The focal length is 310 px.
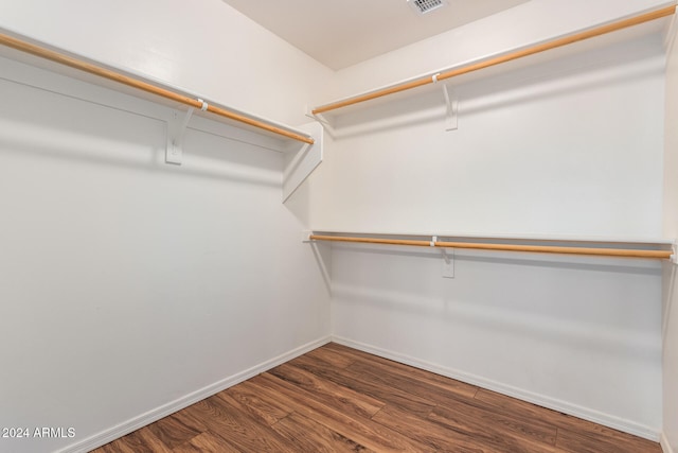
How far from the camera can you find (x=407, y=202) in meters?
2.26

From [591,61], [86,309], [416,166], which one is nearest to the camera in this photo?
[86,309]

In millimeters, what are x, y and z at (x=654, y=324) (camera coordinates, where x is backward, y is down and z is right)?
(-1490, 467, 1509)

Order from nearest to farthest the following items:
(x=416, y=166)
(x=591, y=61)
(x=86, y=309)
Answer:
(x=86, y=309) → (x=591, y=61) → (x=416, y=166)

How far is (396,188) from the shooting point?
231cm

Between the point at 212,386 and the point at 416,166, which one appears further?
the point at 416,166

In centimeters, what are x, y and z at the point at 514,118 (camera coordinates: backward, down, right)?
(-184, -64, 104)

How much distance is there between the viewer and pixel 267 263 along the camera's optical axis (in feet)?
7.07

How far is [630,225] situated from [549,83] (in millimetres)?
859

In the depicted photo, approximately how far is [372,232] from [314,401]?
43.8 inches

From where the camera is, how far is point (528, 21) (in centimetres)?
182

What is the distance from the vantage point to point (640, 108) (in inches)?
59.6

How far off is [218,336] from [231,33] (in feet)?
6.10

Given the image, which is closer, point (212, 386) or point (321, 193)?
point (212, 386)

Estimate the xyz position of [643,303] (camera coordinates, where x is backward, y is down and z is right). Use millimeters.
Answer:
(-1511, 375, 1479)

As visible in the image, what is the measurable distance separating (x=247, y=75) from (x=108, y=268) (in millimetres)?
1397

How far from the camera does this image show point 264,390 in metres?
1.88

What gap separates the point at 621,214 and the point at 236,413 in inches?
87.1

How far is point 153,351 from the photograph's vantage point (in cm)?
159

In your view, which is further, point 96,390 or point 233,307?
point 233,307

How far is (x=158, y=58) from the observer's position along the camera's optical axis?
1604 millimetres

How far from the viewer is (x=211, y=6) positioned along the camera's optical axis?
1819 millimetres

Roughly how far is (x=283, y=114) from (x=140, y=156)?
3.41 ft
